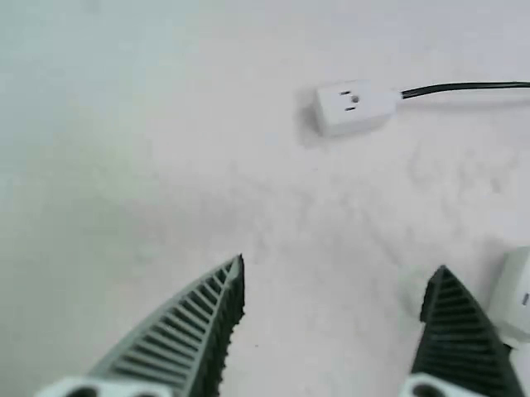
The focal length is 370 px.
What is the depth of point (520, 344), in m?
0.218
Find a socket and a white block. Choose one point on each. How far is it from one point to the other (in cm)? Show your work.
Socket: pixel (352, 108), depth ≈ 24.3 cm
White block: pixel (517, 293), depth ≈ 22.5 cm
Difference in the image plane ≈ 14.9 cm
Depth difference = 24.3 - 22.5 = 1.8 cm
Straight-line distance = sqrt(difference in the image plane^2 + depth difference^2) = sqrt(14.9^2 + 1.8^2) = 15.0 cm
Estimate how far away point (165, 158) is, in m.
0.262
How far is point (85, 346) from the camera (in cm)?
23.0
